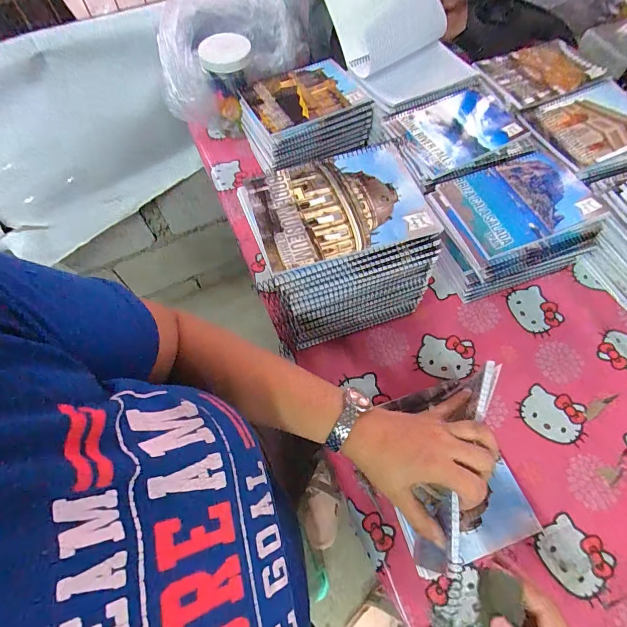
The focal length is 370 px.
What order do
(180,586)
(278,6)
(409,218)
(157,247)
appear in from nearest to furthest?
(180,586) < (409,218) < (278,6) < (157,247)

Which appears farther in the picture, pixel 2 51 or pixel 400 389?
pixel 2 51

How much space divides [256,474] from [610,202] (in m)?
0.600

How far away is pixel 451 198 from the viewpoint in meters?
0.562

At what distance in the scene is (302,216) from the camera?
433 mm

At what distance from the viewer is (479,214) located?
21.35 inches

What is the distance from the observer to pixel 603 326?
57.7 centimetres

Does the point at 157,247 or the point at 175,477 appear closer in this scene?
the point at 175,477

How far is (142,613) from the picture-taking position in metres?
0.175

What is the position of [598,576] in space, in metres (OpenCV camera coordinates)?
(0.333, 0.307, 0.435)

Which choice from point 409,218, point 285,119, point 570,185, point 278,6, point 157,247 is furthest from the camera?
point 157,247

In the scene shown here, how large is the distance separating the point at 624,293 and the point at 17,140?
1180 millimetres

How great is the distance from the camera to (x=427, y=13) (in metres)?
0.676

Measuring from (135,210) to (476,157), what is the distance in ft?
2.704

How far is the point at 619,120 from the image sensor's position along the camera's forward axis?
614mm

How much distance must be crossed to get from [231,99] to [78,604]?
2.535ft

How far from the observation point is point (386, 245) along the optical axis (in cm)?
42.1

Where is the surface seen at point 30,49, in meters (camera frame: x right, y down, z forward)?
(-0.520, -0.486, 0.686)

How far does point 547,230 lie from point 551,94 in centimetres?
31.4

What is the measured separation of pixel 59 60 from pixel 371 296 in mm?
761

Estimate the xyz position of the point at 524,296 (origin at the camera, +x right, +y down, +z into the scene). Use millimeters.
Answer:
(343, -27, 607)

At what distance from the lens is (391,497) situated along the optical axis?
0.341 m
